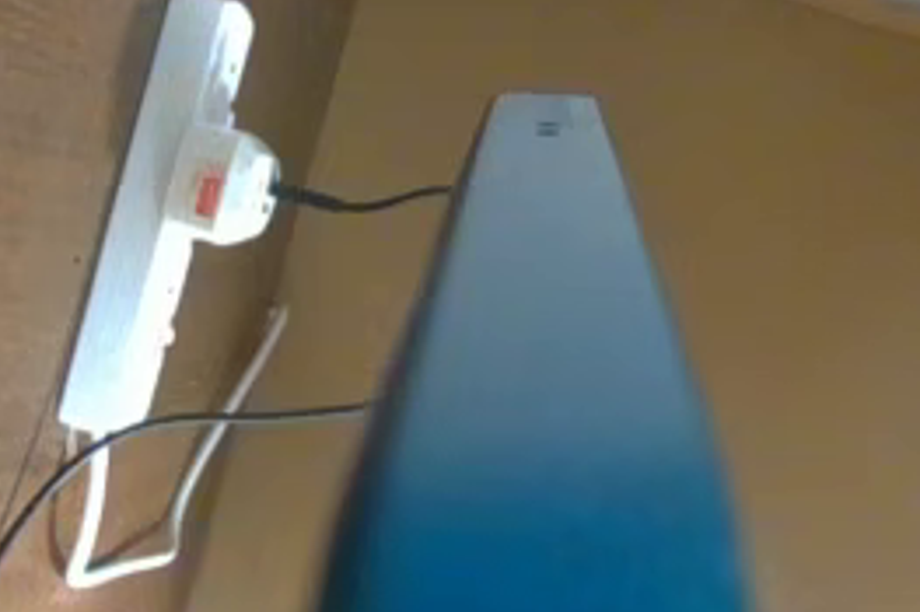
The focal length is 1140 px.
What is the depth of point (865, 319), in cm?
92.0
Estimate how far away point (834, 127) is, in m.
0.900
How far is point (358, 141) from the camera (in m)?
0.909
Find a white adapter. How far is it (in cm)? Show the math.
Position in the image: (194, 194)
Endpoints: (133, 421), (245, 13)
Span in pixels = √((245 - 133)² + (421 - 13)²) = 423 px
True span ≈ 19.9 cm
Distance from the camera = focal length × true span / span in pixels = 1140 × 19.9 / 423 = 53.6 cm
